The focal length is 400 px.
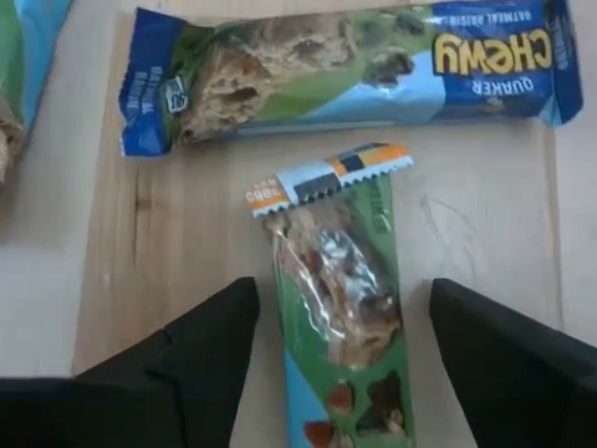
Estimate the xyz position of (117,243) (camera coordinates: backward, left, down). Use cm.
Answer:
(-11.5, 5.1, 0.5)

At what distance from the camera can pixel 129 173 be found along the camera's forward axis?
0.118 m

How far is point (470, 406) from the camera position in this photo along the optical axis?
0.085 meters

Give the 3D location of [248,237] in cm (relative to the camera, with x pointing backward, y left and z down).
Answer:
(-11.5, 1.4, 0.4)

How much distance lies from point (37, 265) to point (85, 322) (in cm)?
2.1

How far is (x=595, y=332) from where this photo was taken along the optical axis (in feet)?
0.364

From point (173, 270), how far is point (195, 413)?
5.4 centimetres

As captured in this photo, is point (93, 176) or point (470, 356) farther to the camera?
point (93, 176)

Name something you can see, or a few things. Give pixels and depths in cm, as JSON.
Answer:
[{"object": "green-wrapped granola bar", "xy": [340, 293], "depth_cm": 9.6}]

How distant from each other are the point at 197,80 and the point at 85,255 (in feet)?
0.191

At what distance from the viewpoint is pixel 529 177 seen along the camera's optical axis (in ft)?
0.384

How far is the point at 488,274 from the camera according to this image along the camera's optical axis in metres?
0.113

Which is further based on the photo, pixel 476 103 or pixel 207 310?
pixel 476 103

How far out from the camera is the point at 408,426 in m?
0.093

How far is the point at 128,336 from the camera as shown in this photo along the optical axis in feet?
0.366

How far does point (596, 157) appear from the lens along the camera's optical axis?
118 mm

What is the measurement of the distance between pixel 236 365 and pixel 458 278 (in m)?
0.066
